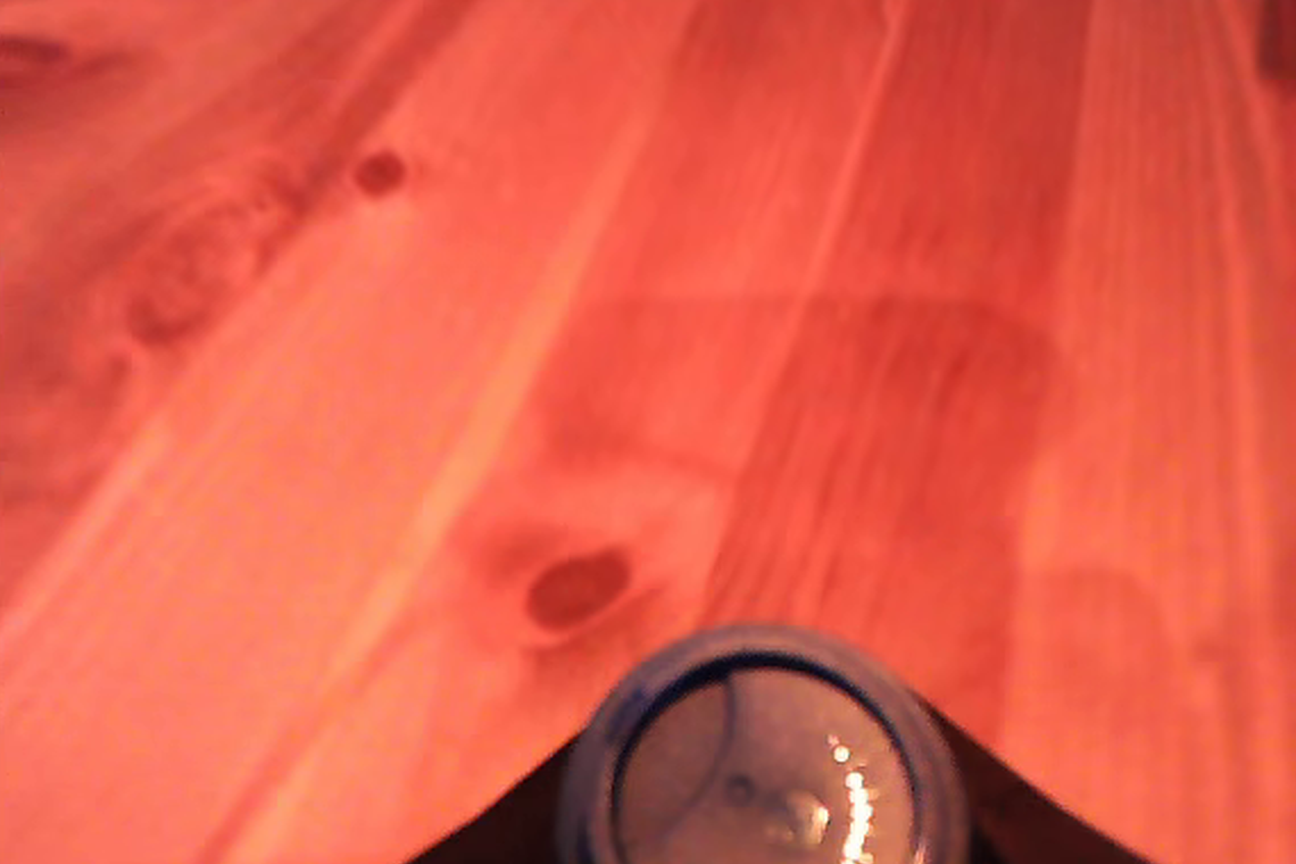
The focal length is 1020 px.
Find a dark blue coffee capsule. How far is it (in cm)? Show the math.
Pixel: (767, 833)
Endpoints: (560, 822), (967, 827)
Size in the image = sqrt((967 - 560)^2 + (827 - 822)^2) = 407 px
True size: about 3.3 cm
Distance from the camera = focal length * true size / size in the image = 1020 * 3.3 / 407 = 8.3 cm
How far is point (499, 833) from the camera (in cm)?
9.1
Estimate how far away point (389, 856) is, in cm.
15.5
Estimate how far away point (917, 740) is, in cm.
8.8
